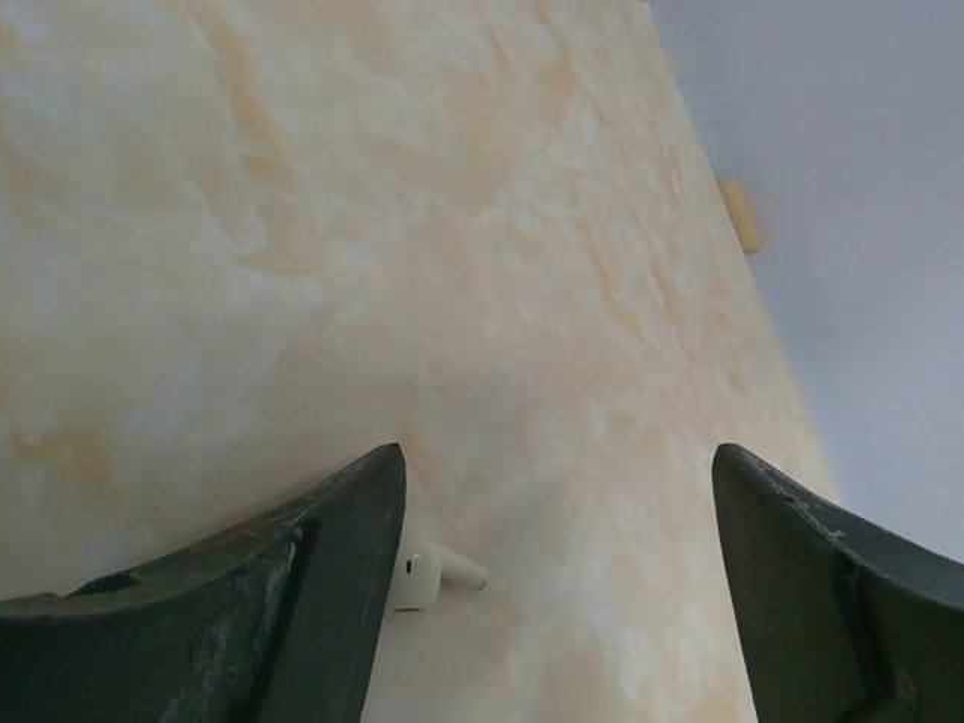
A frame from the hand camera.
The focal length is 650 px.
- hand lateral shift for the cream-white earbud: left: 3.2 cm
